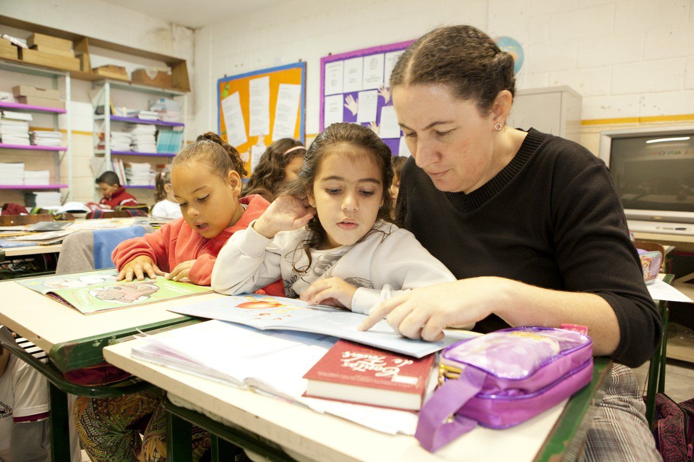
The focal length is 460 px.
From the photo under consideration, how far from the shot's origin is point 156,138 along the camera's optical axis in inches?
222

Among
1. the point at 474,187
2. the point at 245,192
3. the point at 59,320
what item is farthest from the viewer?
the point at 245,192

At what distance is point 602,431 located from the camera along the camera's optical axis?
32.6 inches

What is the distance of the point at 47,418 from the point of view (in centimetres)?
144

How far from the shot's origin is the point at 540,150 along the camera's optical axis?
38.7 inches

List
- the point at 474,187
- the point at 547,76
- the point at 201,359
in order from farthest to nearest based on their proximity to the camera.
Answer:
the point at 547,76 → the point at 474,187 → the point at 201,359

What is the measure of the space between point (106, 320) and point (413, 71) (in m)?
0.76

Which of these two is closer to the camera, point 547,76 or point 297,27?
point 547,76

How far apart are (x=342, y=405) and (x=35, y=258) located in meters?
2.61

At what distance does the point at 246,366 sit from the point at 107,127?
523 centimetres

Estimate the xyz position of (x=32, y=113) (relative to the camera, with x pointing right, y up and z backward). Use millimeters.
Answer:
(-3247, 1216, -4785)

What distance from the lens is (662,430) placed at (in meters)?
1.38

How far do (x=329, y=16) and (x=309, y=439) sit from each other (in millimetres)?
4904

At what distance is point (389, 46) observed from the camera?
169 inches

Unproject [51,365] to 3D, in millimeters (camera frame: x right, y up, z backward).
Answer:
(-610, -279, -958)

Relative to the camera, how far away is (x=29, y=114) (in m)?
4.55

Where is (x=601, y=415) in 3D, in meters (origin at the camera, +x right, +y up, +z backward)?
(0.48, -0.35, -0.88)

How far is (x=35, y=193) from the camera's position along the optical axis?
187 inches

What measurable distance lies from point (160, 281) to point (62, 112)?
4.48 m

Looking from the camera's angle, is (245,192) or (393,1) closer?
(245,192)

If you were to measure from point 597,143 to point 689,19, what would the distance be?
903mm

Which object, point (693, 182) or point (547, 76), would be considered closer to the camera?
point (693, 182)

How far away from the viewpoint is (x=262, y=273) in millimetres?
1224
